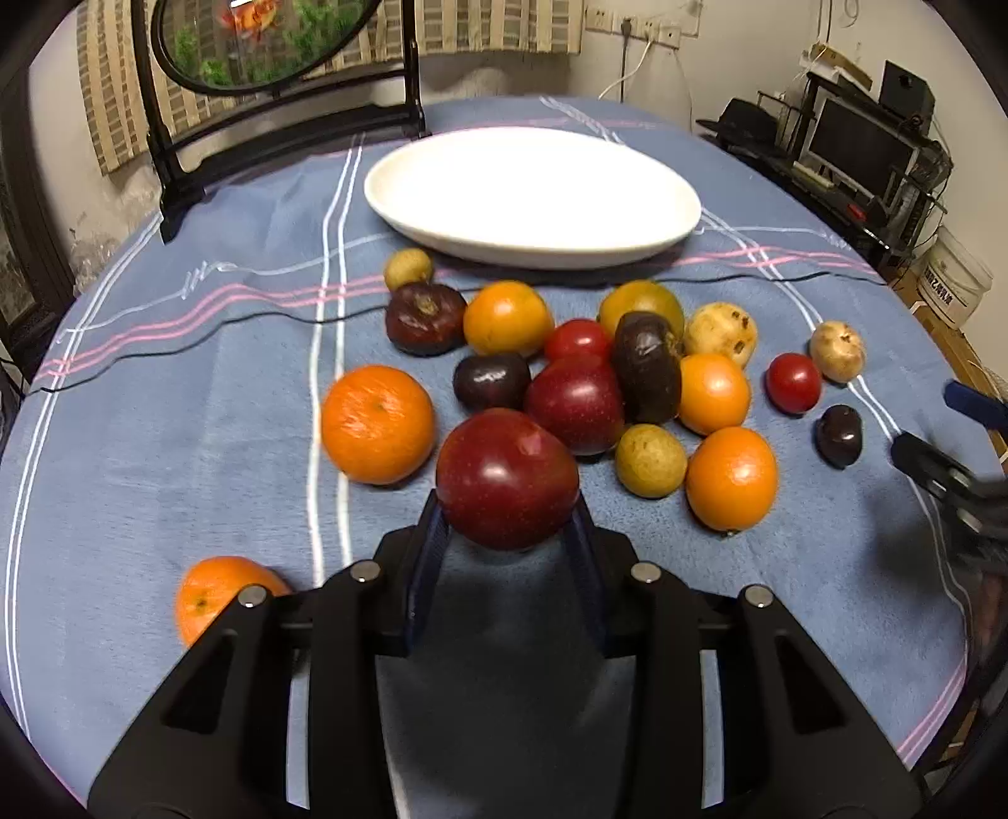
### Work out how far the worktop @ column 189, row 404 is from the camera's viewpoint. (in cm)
16.0

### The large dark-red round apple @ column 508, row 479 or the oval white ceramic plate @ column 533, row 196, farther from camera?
oval white ceramic plate

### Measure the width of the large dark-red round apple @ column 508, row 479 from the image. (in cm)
3.7

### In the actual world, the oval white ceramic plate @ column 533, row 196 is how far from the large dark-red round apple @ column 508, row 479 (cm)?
25.9

